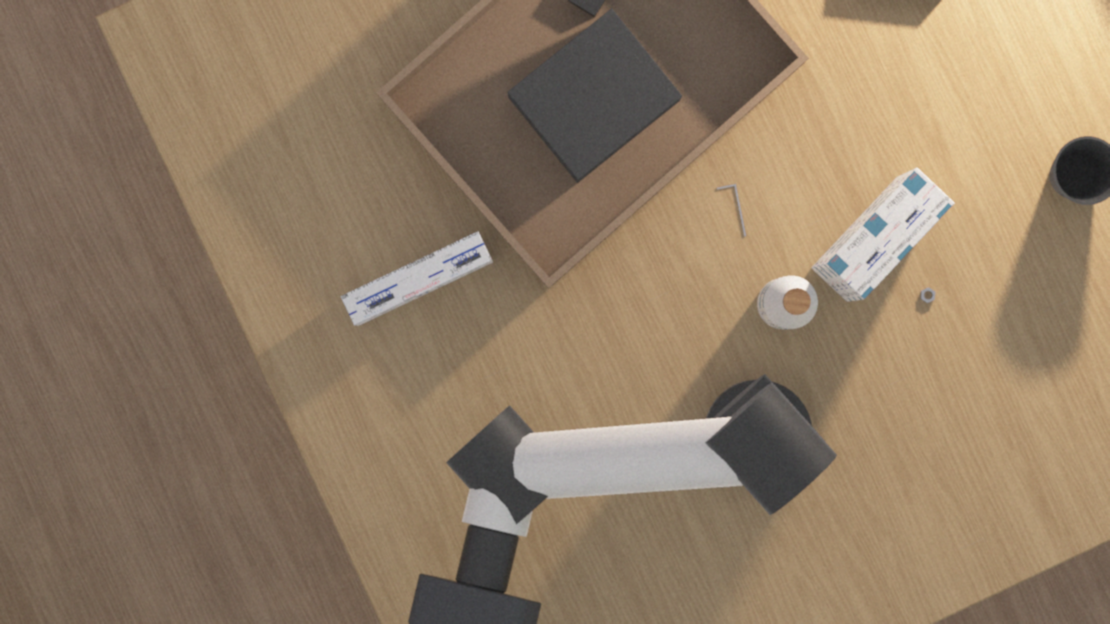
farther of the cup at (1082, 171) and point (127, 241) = Point (127, 241)
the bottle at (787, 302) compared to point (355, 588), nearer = The bottle at (787, 302)
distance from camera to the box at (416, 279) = 12.6 ft
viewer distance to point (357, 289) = 12.6 ft
